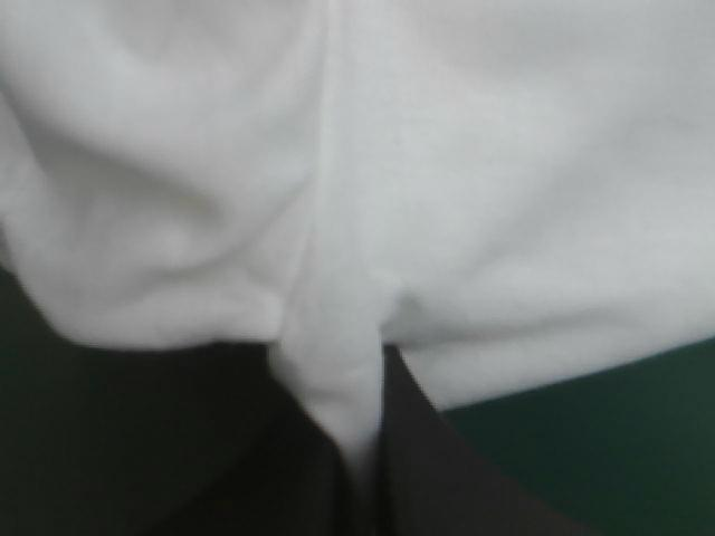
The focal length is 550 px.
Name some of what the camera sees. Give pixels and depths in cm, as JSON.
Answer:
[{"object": "cloth", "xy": [447, 168], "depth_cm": 10.5}]

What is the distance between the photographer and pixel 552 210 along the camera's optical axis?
111mm

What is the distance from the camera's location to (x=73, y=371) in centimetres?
11.4

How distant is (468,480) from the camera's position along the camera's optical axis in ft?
0.226

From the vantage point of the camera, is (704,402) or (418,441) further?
(704,402)

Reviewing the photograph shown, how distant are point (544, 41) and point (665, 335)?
0.068 m

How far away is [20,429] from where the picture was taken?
4.62 inches

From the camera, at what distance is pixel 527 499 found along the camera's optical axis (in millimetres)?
65

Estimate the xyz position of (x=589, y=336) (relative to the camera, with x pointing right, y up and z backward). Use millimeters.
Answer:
(50, -20, -118)

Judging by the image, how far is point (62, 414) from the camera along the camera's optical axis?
0.117 meters

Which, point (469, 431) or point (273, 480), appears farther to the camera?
point (469, 431)

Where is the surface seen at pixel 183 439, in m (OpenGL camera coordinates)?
(-0.037, -0.044, -0.122)

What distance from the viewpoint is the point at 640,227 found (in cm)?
11.6

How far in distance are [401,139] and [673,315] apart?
0.070 metres

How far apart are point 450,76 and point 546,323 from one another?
0.176 ft

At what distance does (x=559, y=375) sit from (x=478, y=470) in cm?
5.6

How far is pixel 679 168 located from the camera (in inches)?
4.53
